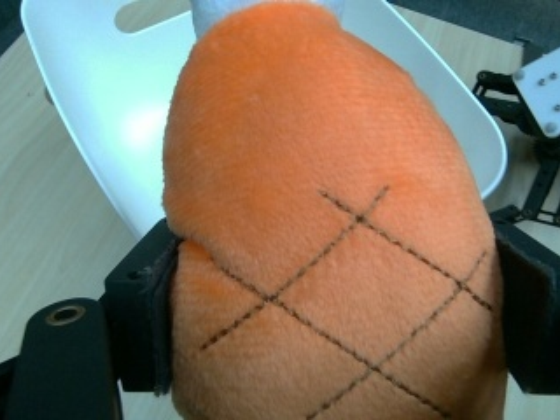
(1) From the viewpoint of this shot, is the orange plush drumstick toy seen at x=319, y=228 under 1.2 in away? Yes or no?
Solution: No.
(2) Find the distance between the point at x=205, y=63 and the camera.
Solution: It's about 6.8 cm away.
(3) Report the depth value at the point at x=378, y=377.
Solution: Roughly 5.9 cm from the viewpoint.
